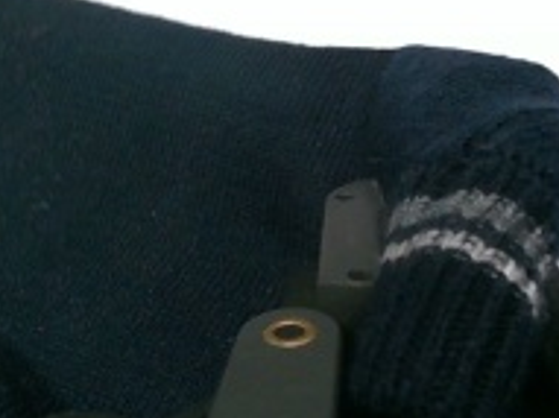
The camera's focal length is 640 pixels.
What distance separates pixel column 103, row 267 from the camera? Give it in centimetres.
17.1 centimeters
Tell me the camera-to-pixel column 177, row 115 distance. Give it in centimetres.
17.9 centimeters
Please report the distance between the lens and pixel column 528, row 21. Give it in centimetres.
18.0 centimeters
